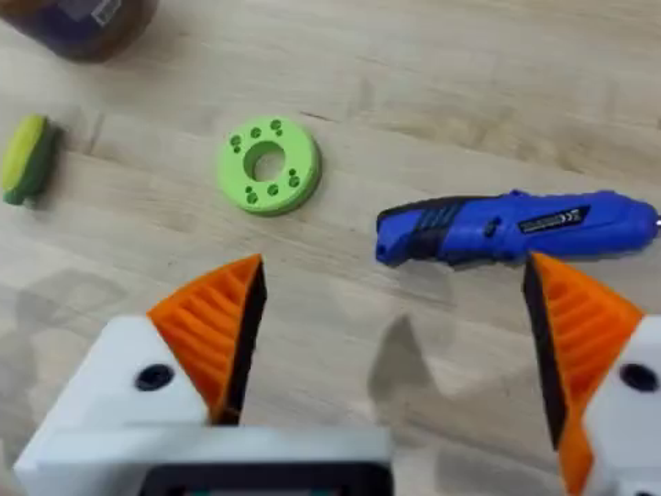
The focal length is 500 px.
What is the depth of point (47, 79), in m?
0.521
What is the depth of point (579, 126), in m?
0.416
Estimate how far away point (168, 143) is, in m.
0.477
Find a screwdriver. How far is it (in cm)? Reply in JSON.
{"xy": [515, 226], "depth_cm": 36.2}
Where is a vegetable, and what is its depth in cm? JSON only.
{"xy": [26, 157], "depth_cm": 46.3}
